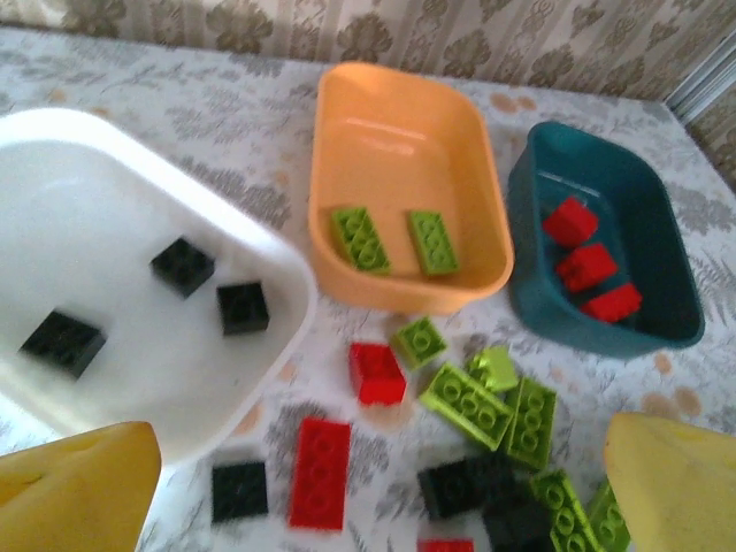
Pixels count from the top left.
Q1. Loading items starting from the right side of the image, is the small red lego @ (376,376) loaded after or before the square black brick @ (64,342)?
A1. before

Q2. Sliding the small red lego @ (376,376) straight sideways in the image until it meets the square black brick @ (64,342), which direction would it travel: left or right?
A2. left

